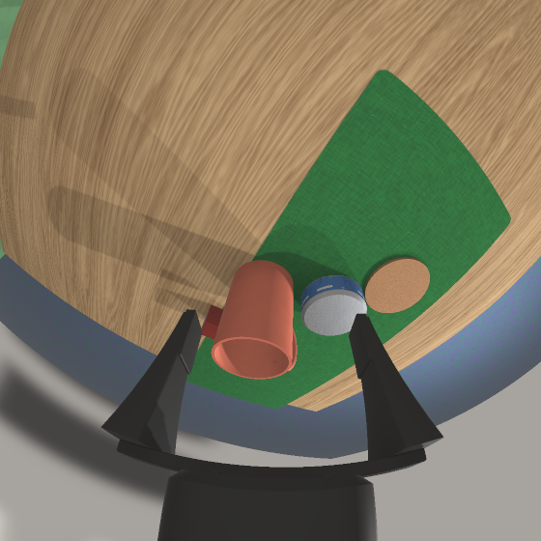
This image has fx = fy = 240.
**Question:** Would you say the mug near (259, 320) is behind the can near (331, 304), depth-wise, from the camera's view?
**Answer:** no

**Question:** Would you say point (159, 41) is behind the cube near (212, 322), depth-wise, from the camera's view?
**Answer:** no

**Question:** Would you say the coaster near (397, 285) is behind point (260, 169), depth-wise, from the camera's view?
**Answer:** yes

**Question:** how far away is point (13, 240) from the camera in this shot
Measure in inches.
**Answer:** about 11.9 in

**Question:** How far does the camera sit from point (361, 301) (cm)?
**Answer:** about 27.2 cm

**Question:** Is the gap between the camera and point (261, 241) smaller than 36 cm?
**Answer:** yes

